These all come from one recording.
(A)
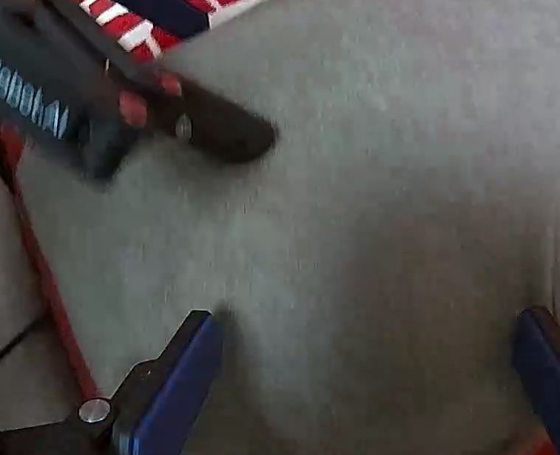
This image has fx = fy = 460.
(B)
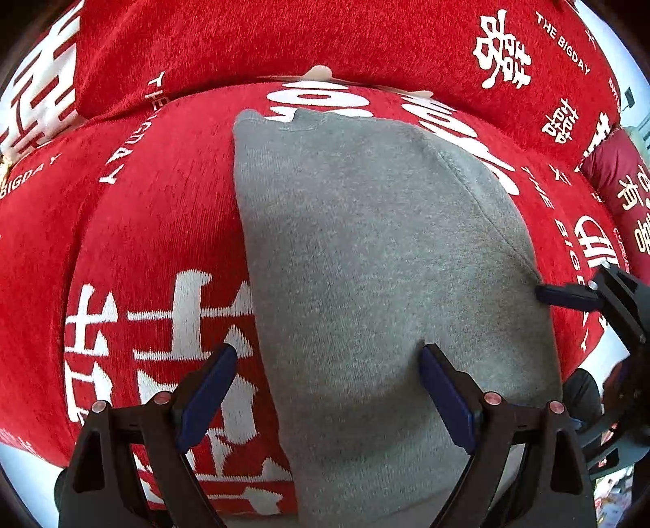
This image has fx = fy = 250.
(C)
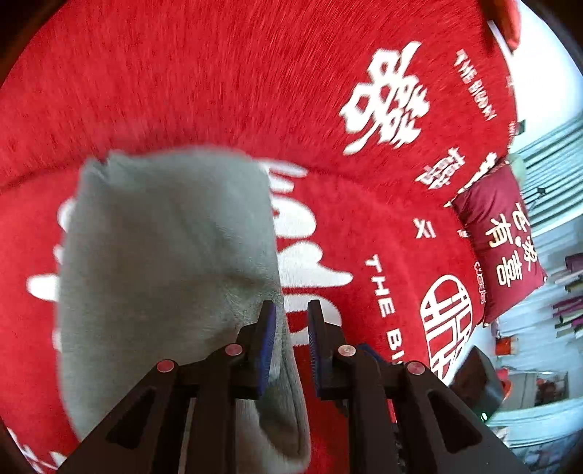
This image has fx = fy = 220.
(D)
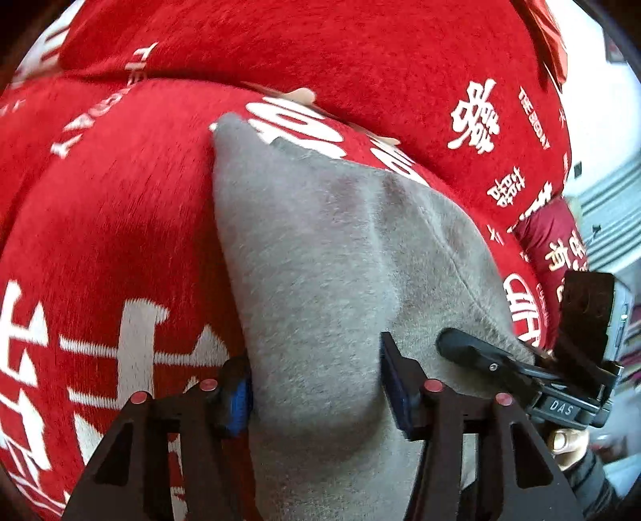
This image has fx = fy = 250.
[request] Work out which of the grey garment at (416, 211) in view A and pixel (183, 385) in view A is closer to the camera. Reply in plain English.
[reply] Looking at the grey garment at (416, 211) in view A and pixel (183, 385) in view A, the camera sits closer to pixel (183, 385) in view A.
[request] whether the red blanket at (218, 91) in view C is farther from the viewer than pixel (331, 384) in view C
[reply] yes
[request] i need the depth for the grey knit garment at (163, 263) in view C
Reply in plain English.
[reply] The camera is separated from the grey knit garment at (163, 263) in view C by 5.6 inches.
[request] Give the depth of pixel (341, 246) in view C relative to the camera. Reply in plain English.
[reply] By my estimate, pixel (341, 246) in view C is 12.3 inches from the camera.
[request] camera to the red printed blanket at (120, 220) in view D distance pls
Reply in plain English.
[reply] The distance between the camera and the red printed blanket at (120, 220) in view D comes out to 4.3 inches.
